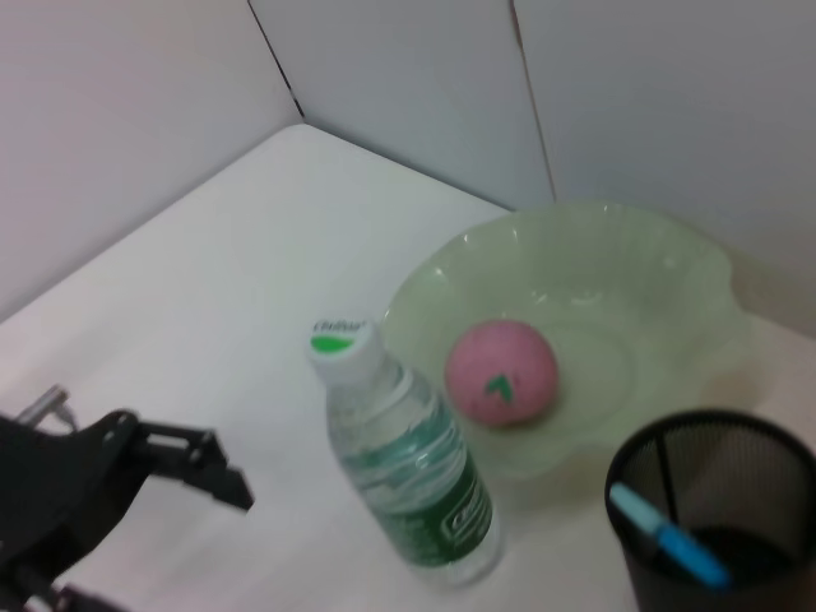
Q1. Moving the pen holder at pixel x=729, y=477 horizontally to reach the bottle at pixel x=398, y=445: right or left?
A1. left

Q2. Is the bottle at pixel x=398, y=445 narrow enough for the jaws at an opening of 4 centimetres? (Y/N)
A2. N

